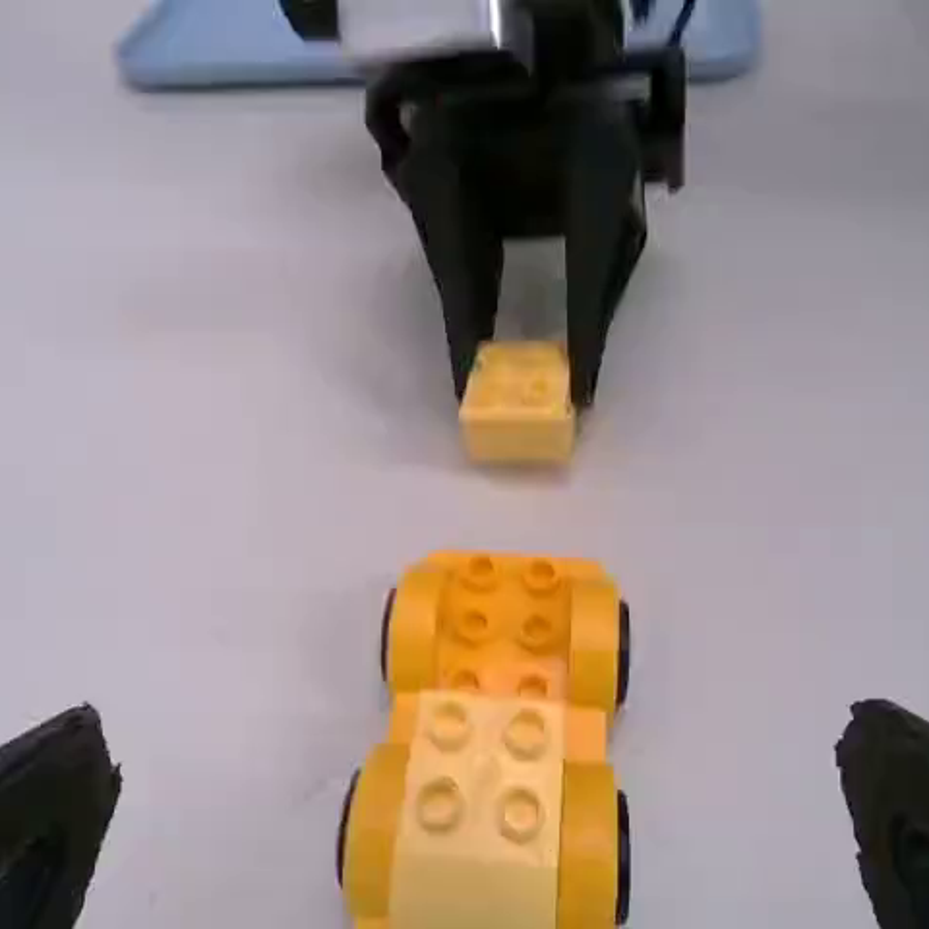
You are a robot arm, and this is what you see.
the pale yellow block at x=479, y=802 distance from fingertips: 6.3 centimetres
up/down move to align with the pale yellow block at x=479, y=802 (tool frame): down 5.2 centimetres
